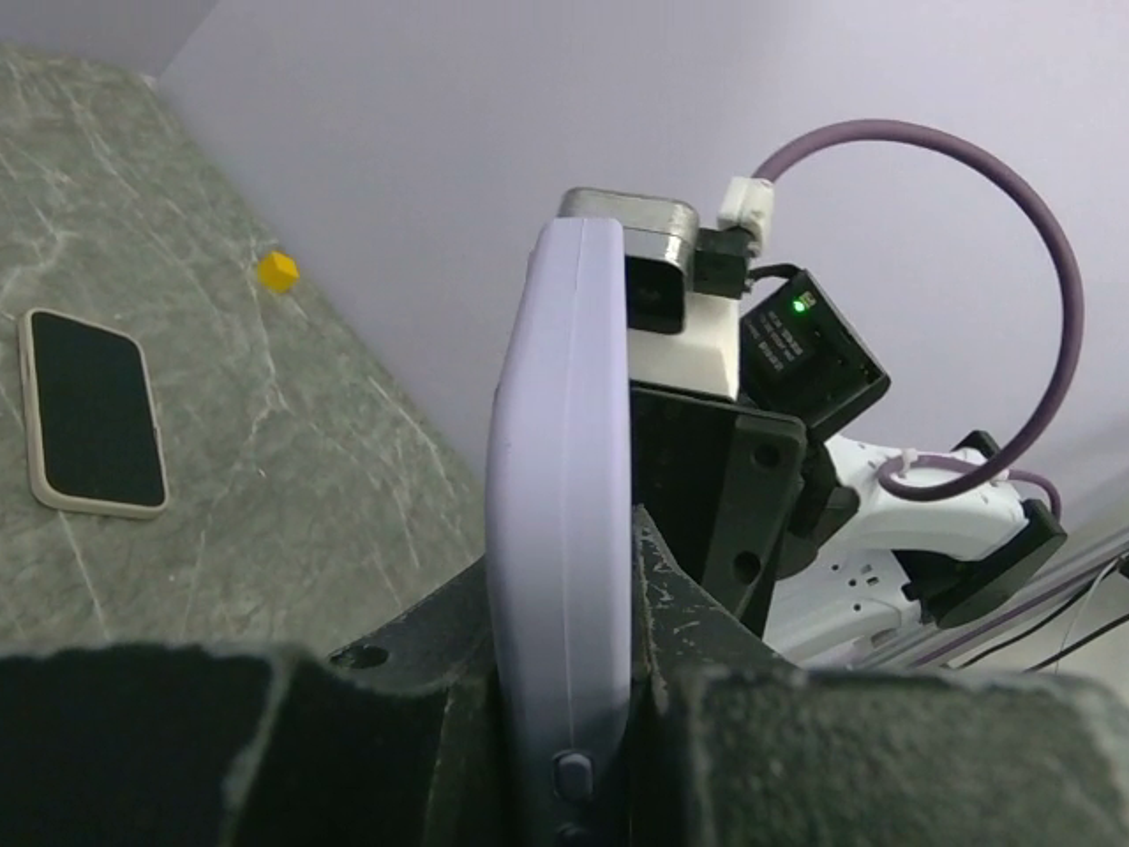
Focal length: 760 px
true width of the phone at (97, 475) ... 7.8 cm
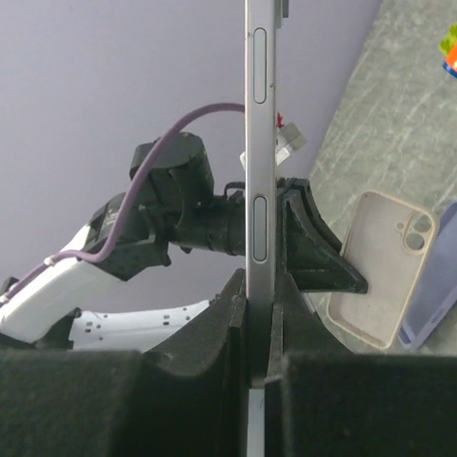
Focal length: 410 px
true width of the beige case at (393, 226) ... 7.0 cm
